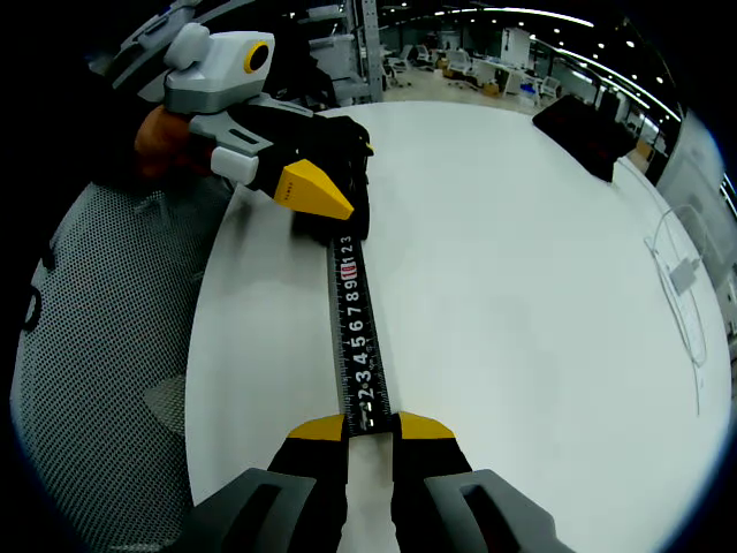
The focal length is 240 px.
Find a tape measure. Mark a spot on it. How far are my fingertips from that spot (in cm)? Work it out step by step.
Where the fingertips would meet: pixel (379, 405), depth ≈ 12.5 cm
Tape measure: pixel (362, 383), depth ≈ 11.2 cm
Ahead = object depth - fingertip depth = 11.2 - 12.5 = -1.3 cm
Right of the fingertips ≈ -0.9 cm
Down from the fingertips ≈ -1.9 cm
Total distance = sqrt(ahead^2 + right^2 + down^2) = sqrt((-1.3)^2 + (-0.9)^2 + (-1.9)^2) = 2.5 cm
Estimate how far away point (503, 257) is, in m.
0.18
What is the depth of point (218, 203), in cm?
24.6
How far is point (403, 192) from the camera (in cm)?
21.8
